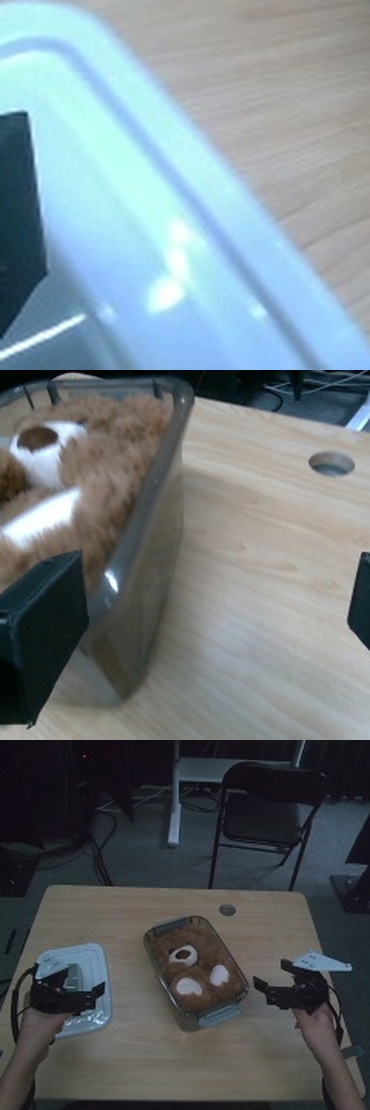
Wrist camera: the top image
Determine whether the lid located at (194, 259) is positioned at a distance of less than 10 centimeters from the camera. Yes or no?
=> No
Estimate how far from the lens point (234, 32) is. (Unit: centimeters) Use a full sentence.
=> Point (234, 32) sits 28.1 centimeters from the camera.
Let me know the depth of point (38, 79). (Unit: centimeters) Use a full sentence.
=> The camera is separated from point (38, 79) by 26.7 centimeters.
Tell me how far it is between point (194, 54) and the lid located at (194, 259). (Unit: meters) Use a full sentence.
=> The real-world distance between point (194, 54) and the lid located at (194, 259) is approximately 0.090 meters.
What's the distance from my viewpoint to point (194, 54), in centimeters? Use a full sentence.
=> The z-distance from the camera to point (194, 54) is 27.5 centimeters.
